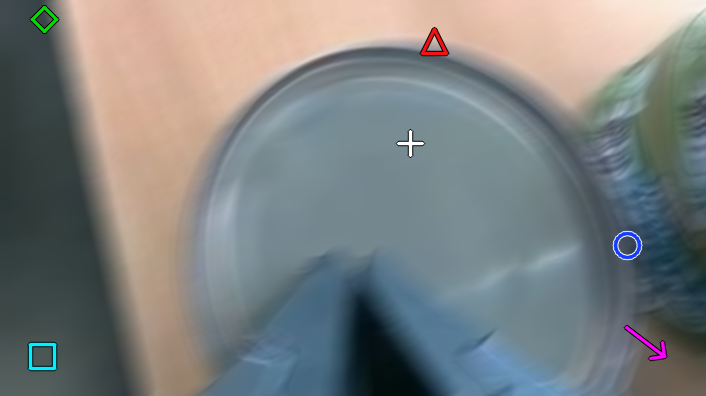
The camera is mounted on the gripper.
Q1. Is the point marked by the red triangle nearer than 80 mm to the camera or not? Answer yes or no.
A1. no

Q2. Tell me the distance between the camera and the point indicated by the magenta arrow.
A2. 147 mm from the camera.

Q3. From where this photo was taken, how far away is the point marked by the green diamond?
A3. Close to 285 mm.

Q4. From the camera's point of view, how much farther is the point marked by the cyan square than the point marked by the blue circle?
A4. 131 mm, approximately.

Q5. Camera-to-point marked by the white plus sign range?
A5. Roughly 113 mm.

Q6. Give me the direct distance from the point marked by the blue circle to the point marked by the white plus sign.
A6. Close to 43 mm.

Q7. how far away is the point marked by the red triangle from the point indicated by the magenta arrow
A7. About 93 mm apart.

